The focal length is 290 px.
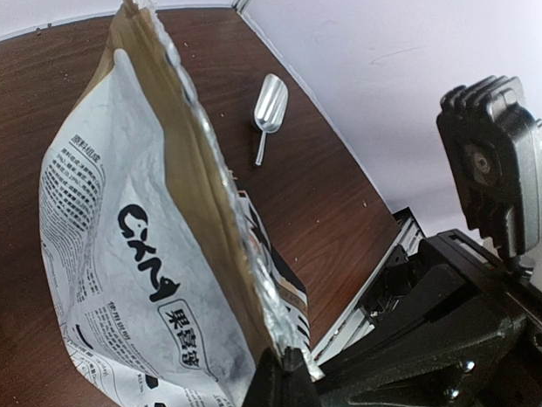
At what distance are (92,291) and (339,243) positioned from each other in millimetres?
434

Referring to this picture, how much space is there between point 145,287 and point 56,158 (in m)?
0.079

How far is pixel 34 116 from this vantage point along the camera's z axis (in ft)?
1.014

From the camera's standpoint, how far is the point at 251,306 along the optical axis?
0.297ft

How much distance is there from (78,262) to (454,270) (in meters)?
0.192

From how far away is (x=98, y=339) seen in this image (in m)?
0.137

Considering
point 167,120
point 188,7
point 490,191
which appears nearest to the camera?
point 490,191

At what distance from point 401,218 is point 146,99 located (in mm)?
658

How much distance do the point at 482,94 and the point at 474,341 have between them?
8.0cm

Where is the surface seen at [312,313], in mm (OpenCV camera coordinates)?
(63, 165, 421)

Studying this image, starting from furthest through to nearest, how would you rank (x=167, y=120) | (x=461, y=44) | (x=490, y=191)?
1. (x=461, y=44)
2. (x=167, y=120)
3. (x=490, y=191)

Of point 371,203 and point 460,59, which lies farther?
point 371,203

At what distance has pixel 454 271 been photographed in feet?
0.357

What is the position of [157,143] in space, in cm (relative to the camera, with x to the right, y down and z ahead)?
(-4.3, -2.3, 10.4)

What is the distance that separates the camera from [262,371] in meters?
0.075

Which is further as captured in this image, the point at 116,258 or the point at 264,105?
the point at 264,105

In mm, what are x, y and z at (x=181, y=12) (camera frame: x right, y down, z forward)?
(-200, -425, 544)

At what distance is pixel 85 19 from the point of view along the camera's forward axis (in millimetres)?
409

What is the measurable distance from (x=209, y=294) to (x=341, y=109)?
0.640 metres

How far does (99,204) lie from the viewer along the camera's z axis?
0.123m

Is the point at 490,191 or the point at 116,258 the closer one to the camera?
the point at 490,191

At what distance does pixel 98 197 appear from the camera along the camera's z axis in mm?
123

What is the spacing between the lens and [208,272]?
0.111m
